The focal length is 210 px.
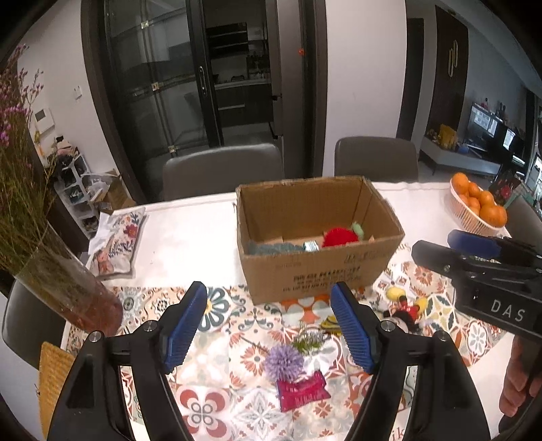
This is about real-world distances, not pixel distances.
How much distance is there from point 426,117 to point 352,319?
300.2 centimetres

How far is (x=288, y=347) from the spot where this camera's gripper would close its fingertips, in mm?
175

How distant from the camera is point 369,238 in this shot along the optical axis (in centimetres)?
35.8

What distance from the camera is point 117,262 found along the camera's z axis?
0.384 meters

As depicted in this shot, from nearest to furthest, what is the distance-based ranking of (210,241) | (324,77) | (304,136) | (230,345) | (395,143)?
(230,345) → (210,241) → (395,143) → (324,77) → (304,136)

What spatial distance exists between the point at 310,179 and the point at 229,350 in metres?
0.317

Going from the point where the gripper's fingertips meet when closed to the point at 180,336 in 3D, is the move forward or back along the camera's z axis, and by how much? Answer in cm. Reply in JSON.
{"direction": "back", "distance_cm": 5.5}

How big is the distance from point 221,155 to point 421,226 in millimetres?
597

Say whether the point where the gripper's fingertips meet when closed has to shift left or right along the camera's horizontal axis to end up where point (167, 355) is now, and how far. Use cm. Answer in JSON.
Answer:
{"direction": "left", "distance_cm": 3.9}

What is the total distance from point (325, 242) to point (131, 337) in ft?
1.127

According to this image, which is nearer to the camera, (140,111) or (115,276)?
(115,276)

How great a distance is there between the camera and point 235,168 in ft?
1.901

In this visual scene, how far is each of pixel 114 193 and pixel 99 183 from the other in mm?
152

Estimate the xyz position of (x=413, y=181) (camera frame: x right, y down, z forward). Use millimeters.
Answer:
(555, -186, 641)

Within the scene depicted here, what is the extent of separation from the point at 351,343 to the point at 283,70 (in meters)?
1.555

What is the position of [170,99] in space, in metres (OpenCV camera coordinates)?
(-0.660, -0.882, 1.087)

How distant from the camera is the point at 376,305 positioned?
329mm

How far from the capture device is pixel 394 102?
105.5cm

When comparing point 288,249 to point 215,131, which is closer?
point 288,249

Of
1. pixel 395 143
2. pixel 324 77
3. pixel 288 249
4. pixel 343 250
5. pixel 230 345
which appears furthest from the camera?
pixel 324 77

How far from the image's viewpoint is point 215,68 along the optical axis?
8.137ft

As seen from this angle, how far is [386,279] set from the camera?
363 millimetres

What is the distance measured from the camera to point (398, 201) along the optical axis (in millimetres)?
525

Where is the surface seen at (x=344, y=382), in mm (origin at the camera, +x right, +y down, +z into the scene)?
(117, 235, 244)

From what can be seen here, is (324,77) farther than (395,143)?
Yes

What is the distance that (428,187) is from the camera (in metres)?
0.569

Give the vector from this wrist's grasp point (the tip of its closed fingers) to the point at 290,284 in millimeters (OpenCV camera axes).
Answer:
(32, 44, 169)
